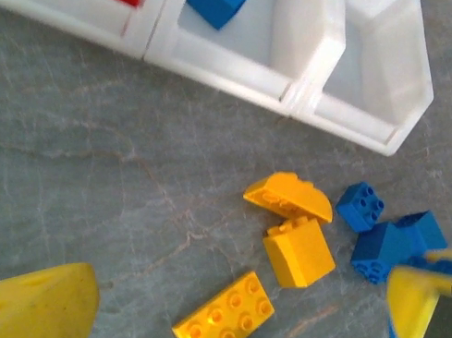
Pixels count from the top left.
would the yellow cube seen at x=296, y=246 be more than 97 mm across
Nope.
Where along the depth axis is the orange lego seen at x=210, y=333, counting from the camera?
Its depth is about 222 mm.
